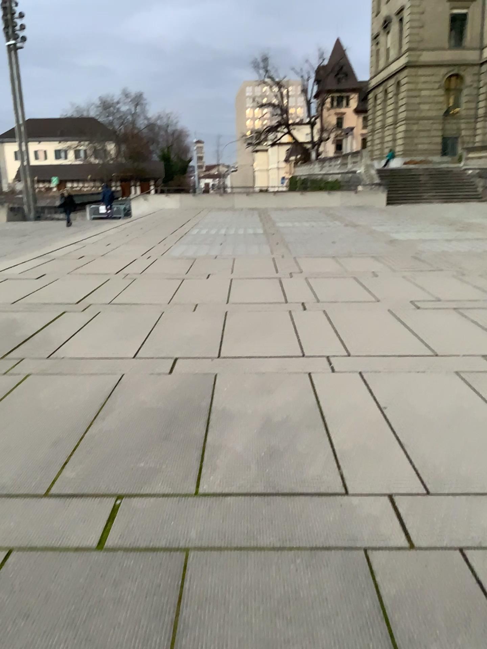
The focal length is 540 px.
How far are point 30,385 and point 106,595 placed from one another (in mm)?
2366

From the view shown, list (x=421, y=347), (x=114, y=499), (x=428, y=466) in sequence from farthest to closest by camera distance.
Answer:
(x=421, y=347) → (x=428, y=466) → (x=114, y=499)

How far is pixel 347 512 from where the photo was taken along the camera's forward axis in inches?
98.4

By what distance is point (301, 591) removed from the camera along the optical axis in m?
2.03

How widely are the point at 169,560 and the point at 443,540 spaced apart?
116 centimetres

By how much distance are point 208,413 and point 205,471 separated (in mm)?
731

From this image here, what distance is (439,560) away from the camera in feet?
7.15

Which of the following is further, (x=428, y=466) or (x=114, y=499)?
(x=428, y=466)

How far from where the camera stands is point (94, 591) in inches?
79.8

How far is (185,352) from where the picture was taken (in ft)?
15.6

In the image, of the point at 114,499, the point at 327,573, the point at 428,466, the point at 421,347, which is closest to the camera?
the point at 327,573

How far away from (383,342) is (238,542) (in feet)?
10.0

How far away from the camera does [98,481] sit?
9.07 ft

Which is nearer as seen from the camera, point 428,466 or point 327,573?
point 327,573

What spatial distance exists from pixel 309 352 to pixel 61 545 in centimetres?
292

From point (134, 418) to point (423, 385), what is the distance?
2.12 m

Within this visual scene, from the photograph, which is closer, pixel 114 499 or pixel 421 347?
pixel 114 499

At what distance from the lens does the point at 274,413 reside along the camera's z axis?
11.7ft

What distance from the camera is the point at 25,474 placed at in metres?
2.84

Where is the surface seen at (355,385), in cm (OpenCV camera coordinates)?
(85, 51, 404)

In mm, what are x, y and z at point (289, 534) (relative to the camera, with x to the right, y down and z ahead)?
(204, 950, 2348)

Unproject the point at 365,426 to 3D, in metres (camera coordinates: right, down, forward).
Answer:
(0.77, 0.68, 3.36)

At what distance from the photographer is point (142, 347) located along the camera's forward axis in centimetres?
487
